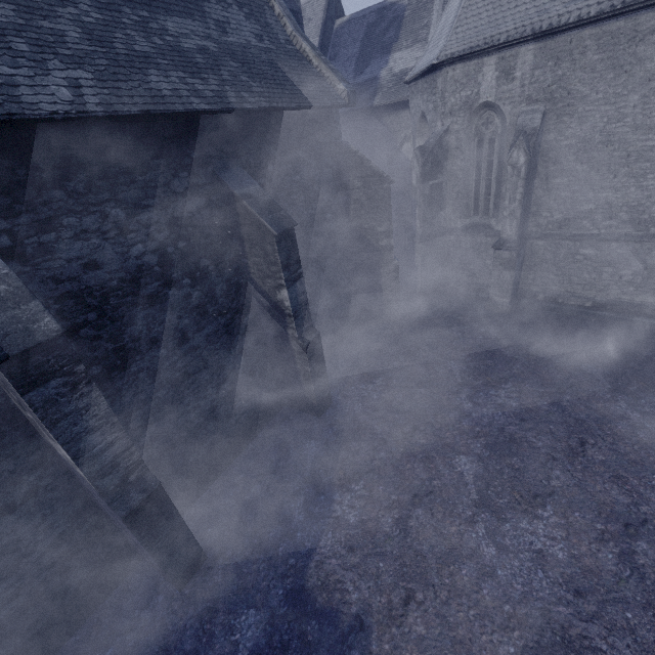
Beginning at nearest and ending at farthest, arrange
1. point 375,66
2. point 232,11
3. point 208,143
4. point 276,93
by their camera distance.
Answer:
point 208,143 → point 276,93 → point 232,11 → point 375,66

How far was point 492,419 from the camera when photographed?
7.59m

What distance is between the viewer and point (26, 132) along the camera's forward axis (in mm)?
3945

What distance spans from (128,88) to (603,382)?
36.6 ft

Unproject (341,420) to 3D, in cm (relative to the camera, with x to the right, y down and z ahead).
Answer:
(35, 235, 831)

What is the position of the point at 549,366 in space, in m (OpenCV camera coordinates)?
(5.94, 1.06, 8.78)

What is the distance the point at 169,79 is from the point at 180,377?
4960mm

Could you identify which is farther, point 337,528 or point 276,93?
point 276,93

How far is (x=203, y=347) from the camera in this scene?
6539mm

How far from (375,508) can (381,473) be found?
2.48ft

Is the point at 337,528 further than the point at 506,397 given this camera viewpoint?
No

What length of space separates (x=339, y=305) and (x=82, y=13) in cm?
821

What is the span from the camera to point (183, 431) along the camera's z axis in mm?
6441

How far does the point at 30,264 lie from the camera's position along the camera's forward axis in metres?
4.15

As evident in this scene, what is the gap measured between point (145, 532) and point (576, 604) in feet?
20.4

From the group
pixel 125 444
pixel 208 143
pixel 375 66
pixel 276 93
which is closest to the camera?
pixel 125 444

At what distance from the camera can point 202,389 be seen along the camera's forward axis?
6.67 m

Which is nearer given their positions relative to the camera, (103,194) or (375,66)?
(103,194)

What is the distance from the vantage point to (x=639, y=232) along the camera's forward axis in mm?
9180

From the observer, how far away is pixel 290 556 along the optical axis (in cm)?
574

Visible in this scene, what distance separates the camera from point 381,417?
8.19 m

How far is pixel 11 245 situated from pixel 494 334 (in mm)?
11296

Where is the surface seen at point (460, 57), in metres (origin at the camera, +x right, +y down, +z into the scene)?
(4.00, -8.13, 9.88)
